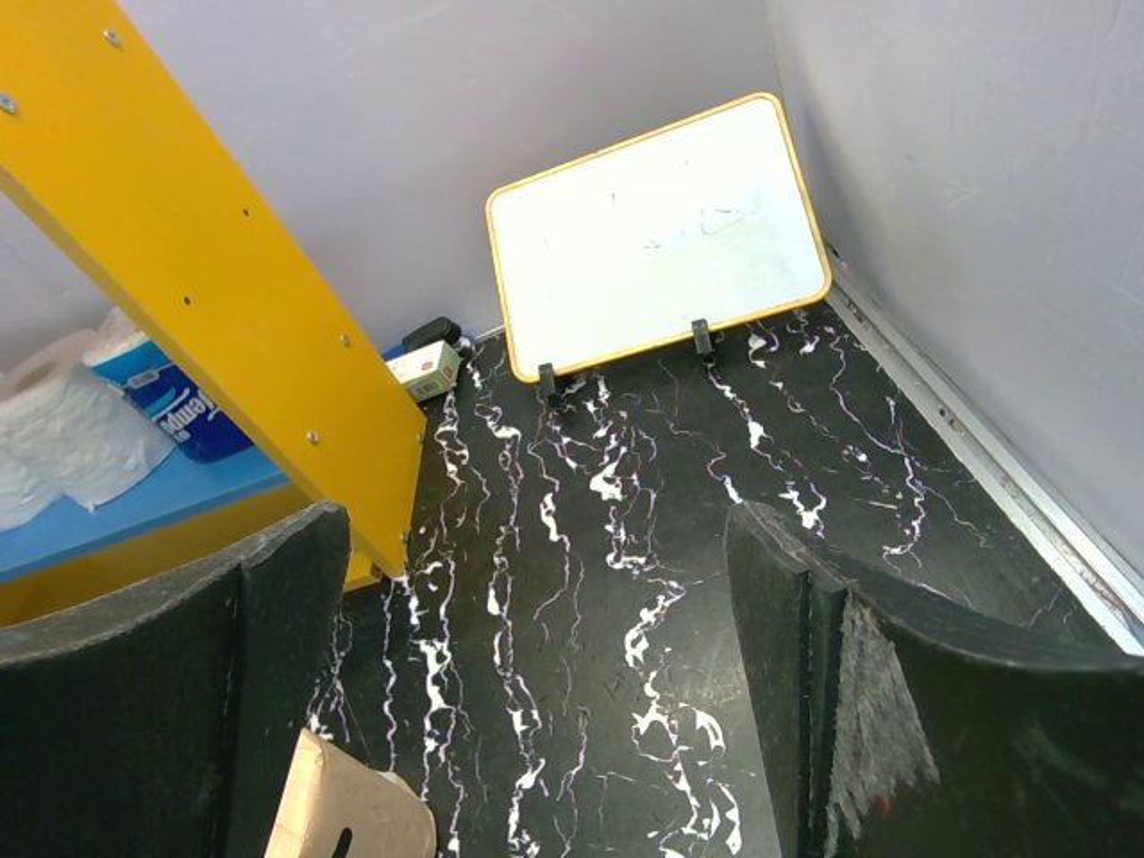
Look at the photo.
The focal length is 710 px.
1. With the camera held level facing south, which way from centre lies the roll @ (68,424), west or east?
East
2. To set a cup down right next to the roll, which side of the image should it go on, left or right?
Left
